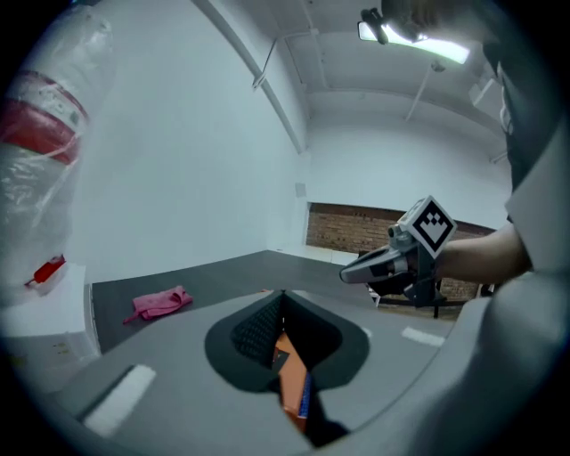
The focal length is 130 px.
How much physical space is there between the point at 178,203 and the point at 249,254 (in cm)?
61.5

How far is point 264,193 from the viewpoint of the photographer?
3.468ft

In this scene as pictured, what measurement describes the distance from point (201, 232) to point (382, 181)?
78.82 inches

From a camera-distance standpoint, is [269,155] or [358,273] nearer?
[358,273]

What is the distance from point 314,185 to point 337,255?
3.234ft

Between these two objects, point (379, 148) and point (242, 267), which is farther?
point (379, 148)

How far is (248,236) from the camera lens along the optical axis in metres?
0.945

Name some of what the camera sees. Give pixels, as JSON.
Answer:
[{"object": "blue-edged packet", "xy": [291, 385]}]

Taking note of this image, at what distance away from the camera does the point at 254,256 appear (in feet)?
3.094

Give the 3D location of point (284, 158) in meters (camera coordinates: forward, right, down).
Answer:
(1.315, 0.032, -0.709)

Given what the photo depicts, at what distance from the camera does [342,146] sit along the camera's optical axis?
164.7 centimetres

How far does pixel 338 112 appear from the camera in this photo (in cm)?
165.6

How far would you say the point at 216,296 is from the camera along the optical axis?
375mm

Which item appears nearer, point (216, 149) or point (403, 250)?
point (403, 250)

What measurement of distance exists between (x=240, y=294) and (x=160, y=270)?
348mm

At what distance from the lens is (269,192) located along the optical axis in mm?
1136

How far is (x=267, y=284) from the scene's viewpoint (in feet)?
1.724

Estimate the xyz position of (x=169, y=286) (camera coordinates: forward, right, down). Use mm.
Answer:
(353, -375, 200)
